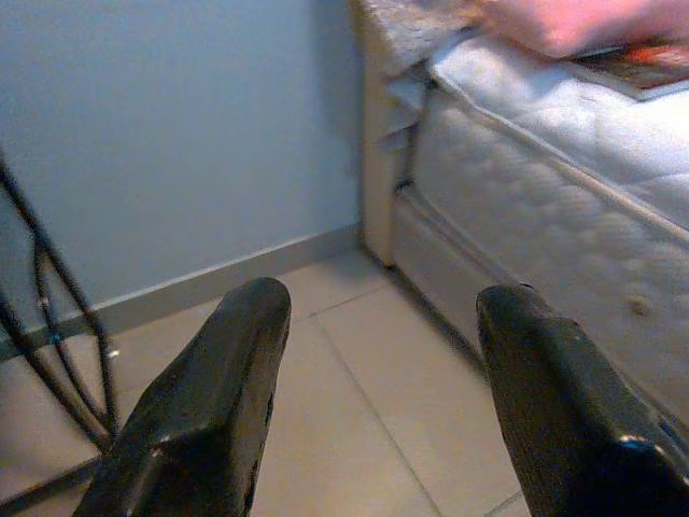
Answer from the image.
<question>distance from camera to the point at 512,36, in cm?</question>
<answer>67.6 cm</answer>
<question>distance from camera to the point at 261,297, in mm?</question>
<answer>89 mm</answer>
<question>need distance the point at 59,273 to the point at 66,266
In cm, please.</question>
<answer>4.3 cm</answer>
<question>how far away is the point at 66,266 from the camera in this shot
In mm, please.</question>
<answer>868 mm</answer>
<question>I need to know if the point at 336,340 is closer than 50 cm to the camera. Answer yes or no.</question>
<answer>no</answer>
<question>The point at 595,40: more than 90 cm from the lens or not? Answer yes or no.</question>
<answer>no</answer>
